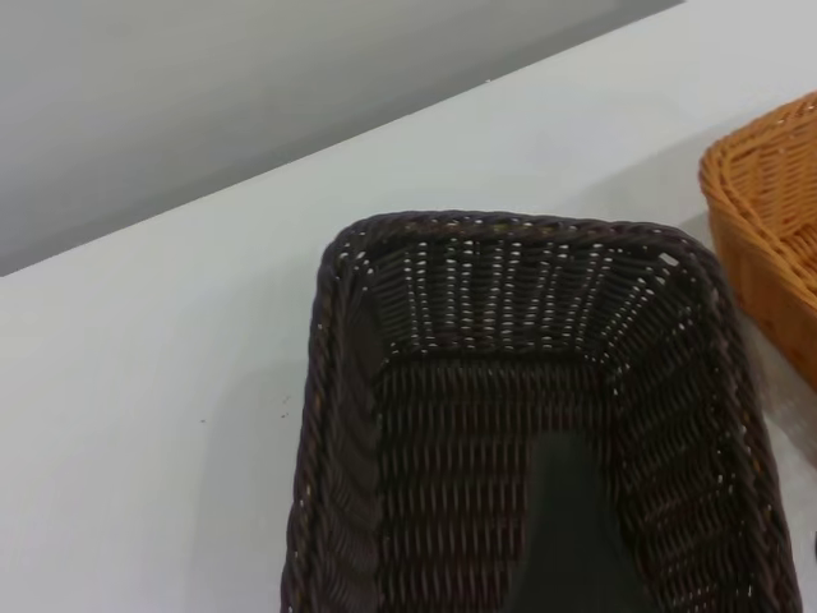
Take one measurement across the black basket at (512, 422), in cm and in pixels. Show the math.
Real size ≈ 20.5 cm
Opposite edges: (303, 411), (760, 411)
Size in pixels = 760 - 303 = 457 px
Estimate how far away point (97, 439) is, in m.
0.452
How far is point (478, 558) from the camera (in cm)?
40.3
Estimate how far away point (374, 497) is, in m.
0.422
